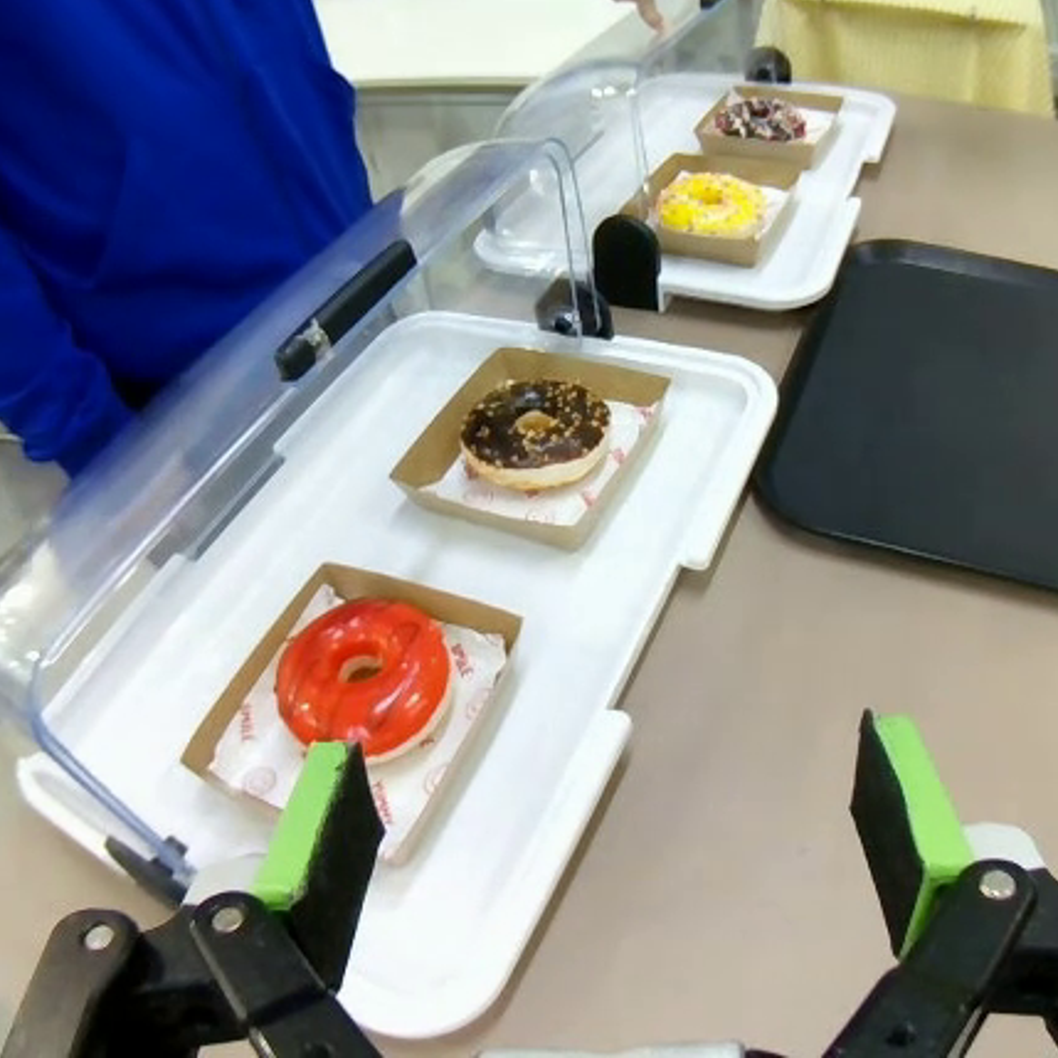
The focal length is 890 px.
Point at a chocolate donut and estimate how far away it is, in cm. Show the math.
Position in the image: (536, 435)
Edges: (459, 435), (607, 435)
Span in the image = 607 - 459 = 148 px
Physical span ≈ 9.3 cm
Depth = focal length * physical span / span in the image = 890 * 9.3 / 148 = 55.9 cm
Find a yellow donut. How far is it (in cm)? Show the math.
Position in the image: (706, 205)
Edges: (657, 204), (765, 204)
Span in the image = 765 - 657 = 108 px
Physical span ≈ 9.5 cm
Depth = focal length * physical span / span in the image = 890 * 9.5 / 108 = 78.3 cm
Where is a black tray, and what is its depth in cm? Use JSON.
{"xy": [970, 422], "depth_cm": 55.4}
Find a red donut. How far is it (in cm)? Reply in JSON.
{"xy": [366, 674], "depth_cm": 44.0}
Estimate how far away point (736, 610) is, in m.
0.476
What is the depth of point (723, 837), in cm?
38.5
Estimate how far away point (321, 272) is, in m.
0.405
